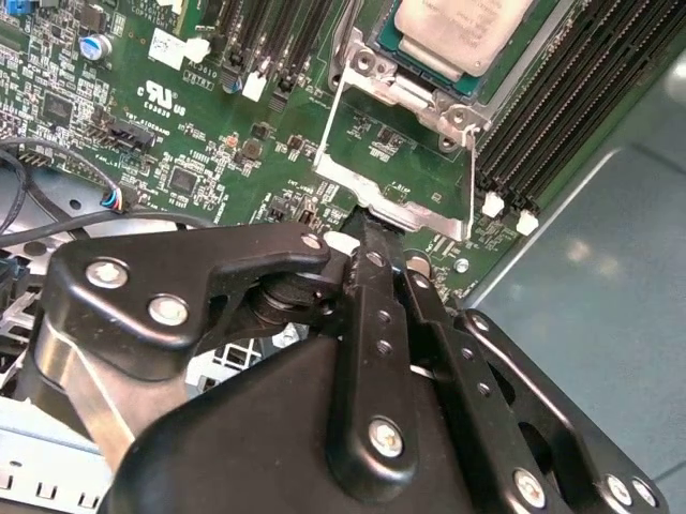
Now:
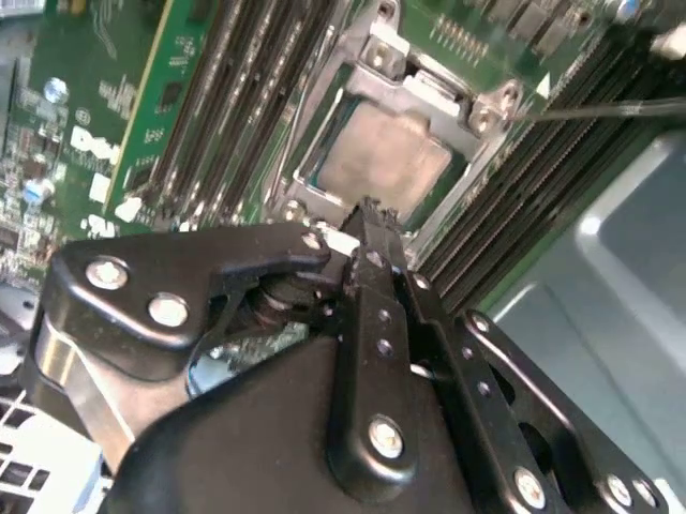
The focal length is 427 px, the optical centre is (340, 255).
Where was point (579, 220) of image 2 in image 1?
[669, 71]
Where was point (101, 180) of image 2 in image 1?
[161, 35]
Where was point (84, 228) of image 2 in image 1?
[141, 95]
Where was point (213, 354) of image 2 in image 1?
hidden
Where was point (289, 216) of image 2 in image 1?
[361, 71]
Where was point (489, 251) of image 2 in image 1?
[569, 113]
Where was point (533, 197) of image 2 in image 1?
[622, 41]
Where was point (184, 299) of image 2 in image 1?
on the gripper
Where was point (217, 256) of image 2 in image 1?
on the gripper
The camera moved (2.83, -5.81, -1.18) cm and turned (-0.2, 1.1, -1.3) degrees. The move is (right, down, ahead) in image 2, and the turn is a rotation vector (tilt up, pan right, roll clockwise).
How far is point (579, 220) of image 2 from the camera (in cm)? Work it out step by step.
Same point in image 1: (669, 71)
Lens distortion: small
Without the rotation = (669, 71) rotated by (0.2, -1.1, 1.3) degrees = (661, 79)
Shift in y = 79 - 220 = -141 px
Pixels from centre = 79 - 255 = -176 px
Depth = (focal length * move down - pixels from centre * move ahead) / shift = (427 * (-5.81) - (-176) * (-1.18)) / (-141) = (-2480.87 - 207.68) / (-141) = -2688.55 / (-141) = 19.1 cm
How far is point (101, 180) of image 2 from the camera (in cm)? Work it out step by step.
Same point in image 1: (161, 35)
Lens distortion: small
Without the rotation = (161, 35) rotated by (0.2, -1.1, 1.3) degrees = (156, 27)
Shift in y = 27 - 180 = -153 px
Pixels from centre = 27 - 255 = -228 px
Depth = (focal length * move down - pixels from centre * move ahead) / shift = (427 * (-5.81) - (-228) * (-1.18)) / (-153) = (-2480.87 - 269.04) / (-153) = -2749.91 / (-153) = 18.0 cm
